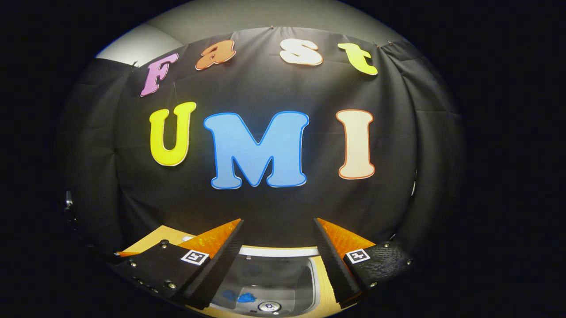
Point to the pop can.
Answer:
(269, 306)

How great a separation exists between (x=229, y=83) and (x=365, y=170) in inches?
25.64

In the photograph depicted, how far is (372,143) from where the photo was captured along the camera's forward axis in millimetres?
484

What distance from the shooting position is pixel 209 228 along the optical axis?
49.8 cm

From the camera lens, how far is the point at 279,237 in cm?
51.1

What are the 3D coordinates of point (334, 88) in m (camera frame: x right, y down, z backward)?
(0.205, -0.325, -0.455)

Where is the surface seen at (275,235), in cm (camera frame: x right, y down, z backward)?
(-2.4, 33.3, -50.8)

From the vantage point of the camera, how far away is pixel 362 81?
453mm

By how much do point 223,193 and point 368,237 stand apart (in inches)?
29.07

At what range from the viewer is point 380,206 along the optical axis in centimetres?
51.6

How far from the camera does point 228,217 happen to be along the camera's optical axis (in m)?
0.485

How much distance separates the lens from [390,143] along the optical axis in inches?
18.87

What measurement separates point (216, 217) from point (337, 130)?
0.592 meters

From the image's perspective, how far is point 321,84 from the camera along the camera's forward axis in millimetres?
451

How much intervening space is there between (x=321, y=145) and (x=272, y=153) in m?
0.172
